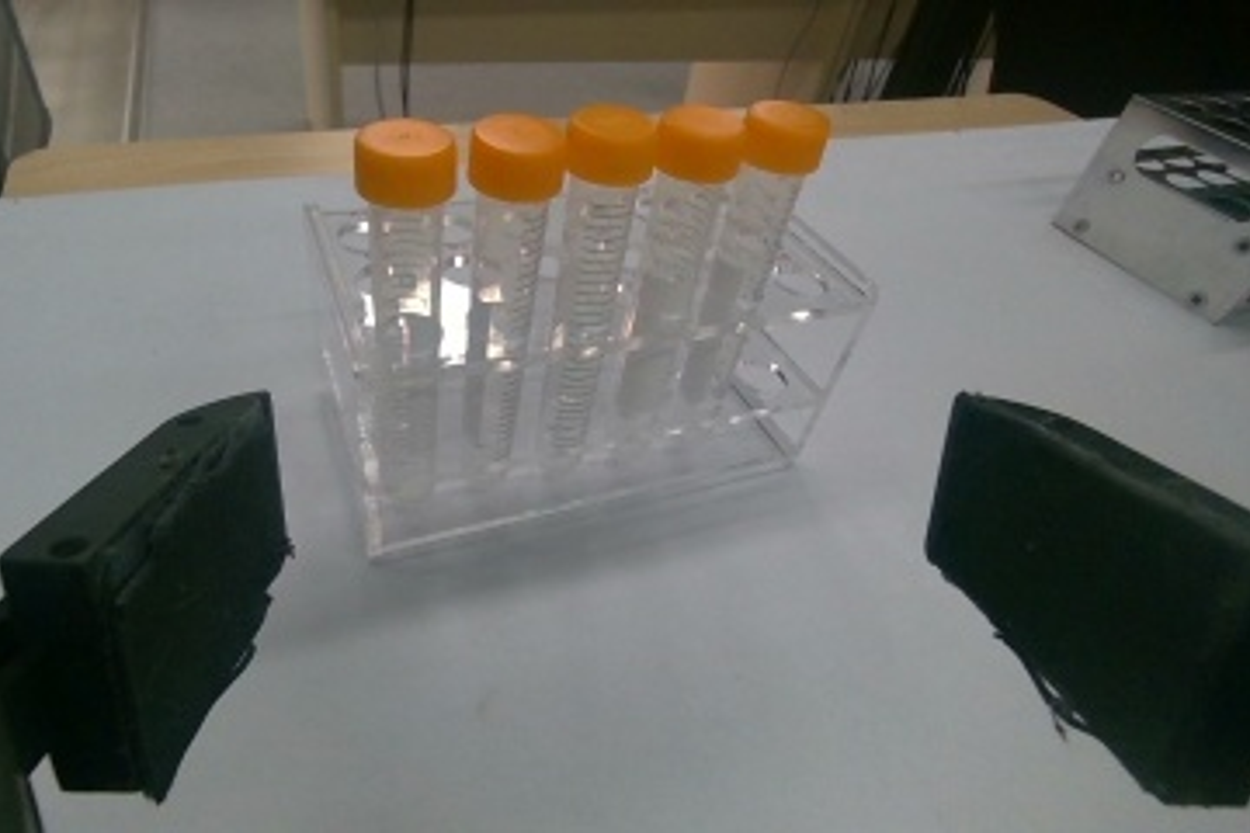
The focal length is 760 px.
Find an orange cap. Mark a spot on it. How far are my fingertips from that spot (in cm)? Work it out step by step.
Where the fingertips would meet: pixel (593, 429), depth ≈ 11.2 cm
Orange cap: pixel (401, 147), depth ≈ 15.0 cm
Forward = object depth - fingertip depth = 15.0 - 11.2 = 3.8 cm
Right of the fingertips ≈ -3.5 cm
Down from the fingertips ≈ -5.5 cm
Straight-line distance = √(forward² + right² + down²) = √(3.8² + (-3.5)² + (-5.5)²) = 7.5 cm
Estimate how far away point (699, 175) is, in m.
0.17
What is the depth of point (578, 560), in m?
0.23
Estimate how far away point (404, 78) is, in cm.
146.2
